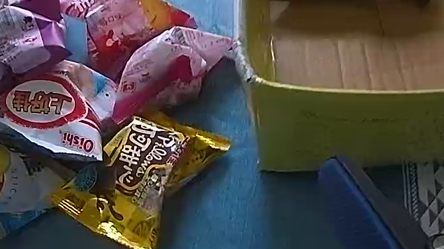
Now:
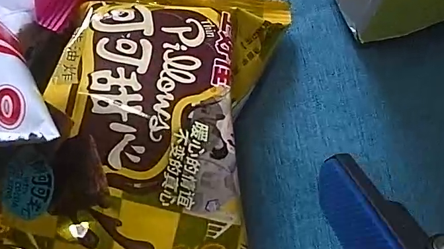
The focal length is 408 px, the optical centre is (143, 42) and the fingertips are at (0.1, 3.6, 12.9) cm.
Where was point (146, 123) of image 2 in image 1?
[136, 169]
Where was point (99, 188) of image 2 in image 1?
[112, 188]
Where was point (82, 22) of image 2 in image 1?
[129, 123]
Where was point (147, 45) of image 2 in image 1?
[149, 141]
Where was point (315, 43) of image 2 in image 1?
[240, 163]
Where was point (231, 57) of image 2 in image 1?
[182, 156]
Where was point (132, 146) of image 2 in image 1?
[129, 176]
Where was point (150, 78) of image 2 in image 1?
[144, 153]
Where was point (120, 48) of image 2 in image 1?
[138, 139]
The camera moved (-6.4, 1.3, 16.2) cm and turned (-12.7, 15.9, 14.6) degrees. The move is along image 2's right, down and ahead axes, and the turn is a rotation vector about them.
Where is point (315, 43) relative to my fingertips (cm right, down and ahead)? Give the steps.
Match in image 1: (240, 163)
Lens distortion: noticeable, but triangulation still works here
With the camera's turn undone = (240, 163) rotated by (12.7, -15.9, -14.6) degrees = (139, 55)
Disparity in x = 139 - 315 = -176 px
Pixels from centre = 139 - 143 = -4 px
Depth = (focal length × move right - pixels from centre × move ahead) / disparity = (408 × (-6.4) - (-4) × 16.2) / (-176) = (-2611.2 - (-64.8)) / (-176) = -2546.4 / (-176) = 14.5 cm
Right of the camera ≈ 6.5 cm
Down from the camera ≈ 0.0 cm
From the fingertips = (right, down, depth) - fingertips = (6.5, 0.0, 14.5) - (0.1, 3.6, 12.9) = (6.4, -3.6, 1.6) cm
Between the fingers? no
